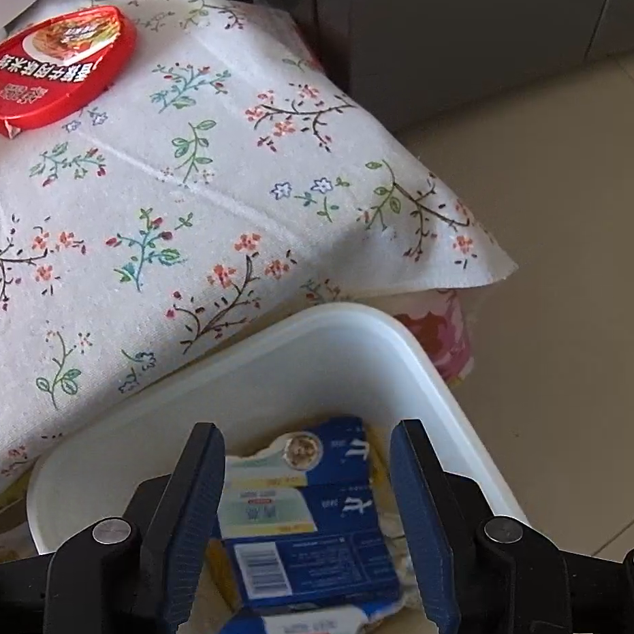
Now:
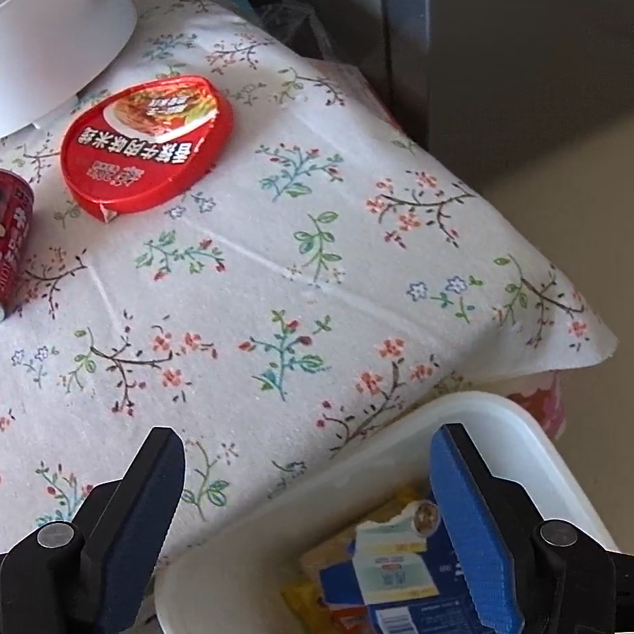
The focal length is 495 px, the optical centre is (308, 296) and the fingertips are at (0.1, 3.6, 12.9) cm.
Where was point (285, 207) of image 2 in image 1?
[169, 117]
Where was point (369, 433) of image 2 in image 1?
[225, 331]
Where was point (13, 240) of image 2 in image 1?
out of view
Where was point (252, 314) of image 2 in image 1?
[123, 213]
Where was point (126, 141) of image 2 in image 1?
[37, 65]
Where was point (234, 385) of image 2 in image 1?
[98, 278]
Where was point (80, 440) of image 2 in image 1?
out of view
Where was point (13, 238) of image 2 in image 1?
out of view
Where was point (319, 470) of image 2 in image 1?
[175, 367]
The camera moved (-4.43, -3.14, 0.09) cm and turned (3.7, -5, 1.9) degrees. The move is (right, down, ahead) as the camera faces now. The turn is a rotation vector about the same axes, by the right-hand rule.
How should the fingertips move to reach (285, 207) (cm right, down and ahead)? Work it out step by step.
Match in image 1: (169, 117)
Lens distortion: too large to triangulate
Depth ~ 26.1 cm
Right of the camera = (x - centre x) * depth / focal length = (285 - 308) * 26.1 / 495 = -1.2 cm
Down from the camera = (y - centre y) * depth / focal length = (207 - 296) * 26.1 / 495 = -4.7 cm
From the fingertips = (right, down, depth) - fingertips = (-1.2, -4.7, 26.1) - (0.1, 3.6, 12.9) = (-1.3, -8.3, 13.2) cm
Between the fingers? no
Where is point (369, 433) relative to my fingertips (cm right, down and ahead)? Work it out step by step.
Match in image 1: (225, 331)
Lens distortion: small
Without the rotation = (225, 331) rotated by (-3.7, 5, -1.9) degrees = (270, 365)
Shift in x = 270 - 369 = -99 px
Pixels from centre = 270 - 308 = -38 px
Depth = (focal length * move right - pixels from centre * move ahead) / shift = (495 * (-4.43) - (-38) * 0.09) / (-99) = (-2192.85 - (-3.42)) / (-99) = -2189.43 / (-99) = 22.1 cm
Right of the camera ~ 2.8 cm
Down from the camera ~ 6.3 cm
From the fingertips = (right, down, depth) - fingertips = (2.8, 6.3, 22.1) - (0.1, 3.6, 12.9) = (2.7, 2.7, 9.2) cm
Between the fingers? no
